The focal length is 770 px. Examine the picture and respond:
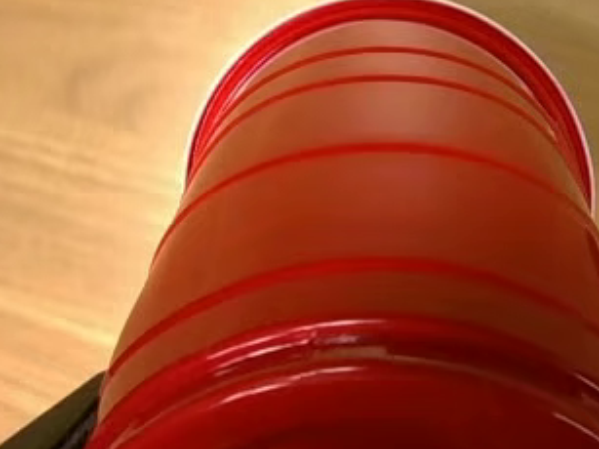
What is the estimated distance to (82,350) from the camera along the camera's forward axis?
30.0cm

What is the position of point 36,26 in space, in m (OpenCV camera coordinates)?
(-0.090, -0.068, 0.266)

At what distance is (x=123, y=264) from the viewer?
0.286 metres

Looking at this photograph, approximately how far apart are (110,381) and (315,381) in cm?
2.4

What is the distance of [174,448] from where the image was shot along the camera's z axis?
6.9cm

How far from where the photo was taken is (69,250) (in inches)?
11.39

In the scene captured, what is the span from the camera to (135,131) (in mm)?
269

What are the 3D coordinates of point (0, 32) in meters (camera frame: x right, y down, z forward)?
(-0.103, -0.067, 0.269)

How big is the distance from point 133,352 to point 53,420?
0.011 m

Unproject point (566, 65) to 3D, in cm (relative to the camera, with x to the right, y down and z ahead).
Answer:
(8.4, -5.0, 22.9)

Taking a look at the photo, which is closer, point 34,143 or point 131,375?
point 131,375

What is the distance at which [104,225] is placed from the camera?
0.283 m

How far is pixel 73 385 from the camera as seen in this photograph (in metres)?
0.306

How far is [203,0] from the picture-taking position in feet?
0.818

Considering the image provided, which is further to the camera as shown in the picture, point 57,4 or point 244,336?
point 57,4

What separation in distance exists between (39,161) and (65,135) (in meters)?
0.014

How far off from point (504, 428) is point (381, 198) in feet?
0.086

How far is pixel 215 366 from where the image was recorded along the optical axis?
0.223ft

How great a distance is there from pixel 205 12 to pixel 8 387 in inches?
6.60

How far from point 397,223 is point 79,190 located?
223mm
